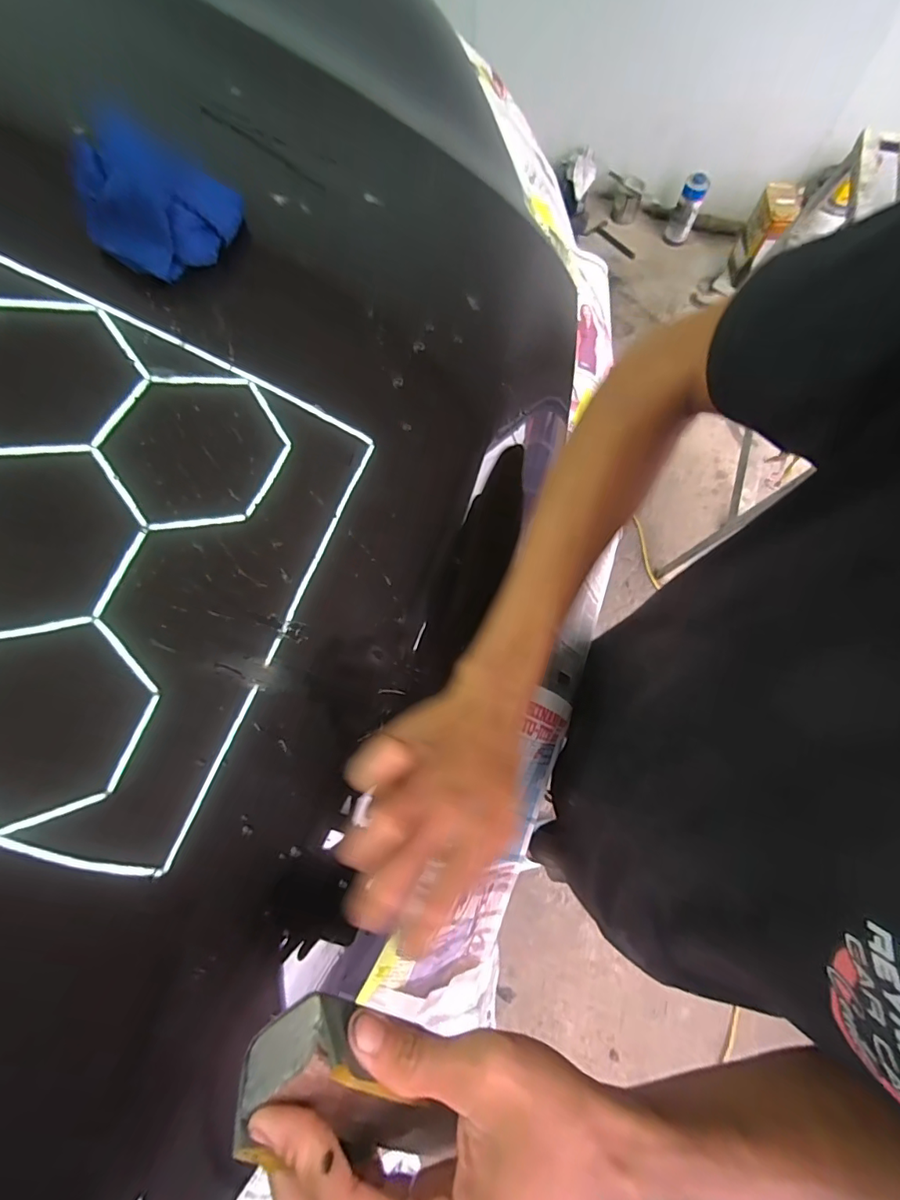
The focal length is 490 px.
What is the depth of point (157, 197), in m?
0.299
